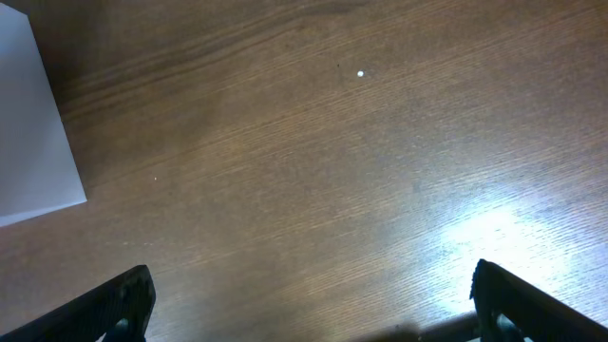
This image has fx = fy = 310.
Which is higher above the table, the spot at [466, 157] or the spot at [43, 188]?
The spot at [43, 188].
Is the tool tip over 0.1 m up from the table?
Yes.
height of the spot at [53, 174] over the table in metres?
0.030 m.
